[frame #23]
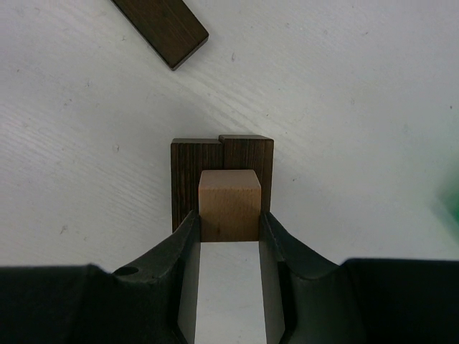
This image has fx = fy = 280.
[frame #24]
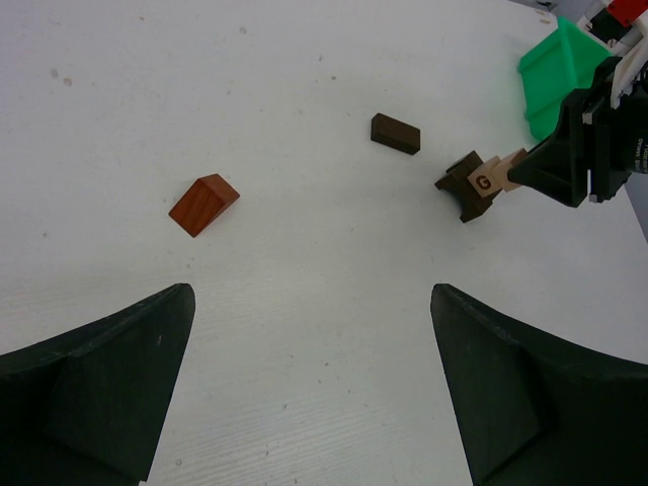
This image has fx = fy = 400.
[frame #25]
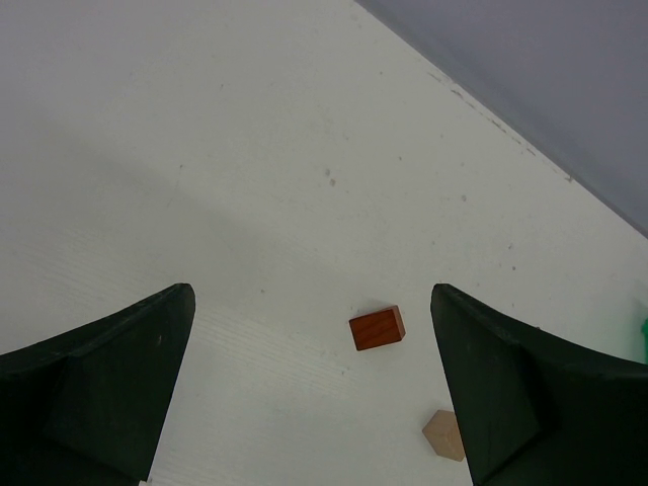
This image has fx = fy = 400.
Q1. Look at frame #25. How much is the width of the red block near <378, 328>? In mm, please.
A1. Approx. 32 mm.

